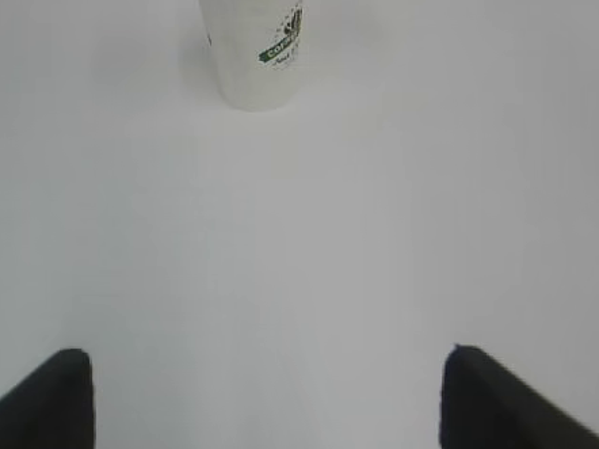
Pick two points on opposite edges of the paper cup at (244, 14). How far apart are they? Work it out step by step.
Real size: about 6.8 cm
Edges: (202, 14), (302, 14)
Size in pixels = 302 - 202 = 100 px
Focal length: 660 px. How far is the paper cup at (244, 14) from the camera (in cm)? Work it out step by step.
Depth = focal length * real size / size in pixels = 660 * 6.8 / 100 = 44.9 cm
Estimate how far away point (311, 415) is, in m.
0.354
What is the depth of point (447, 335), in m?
0.377
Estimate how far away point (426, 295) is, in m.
0.394
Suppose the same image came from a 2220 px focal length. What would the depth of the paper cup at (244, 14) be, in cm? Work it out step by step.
Depth = focal length * real size / size in pixels = 2220 * 6.8 / 100 = 151.0 cm
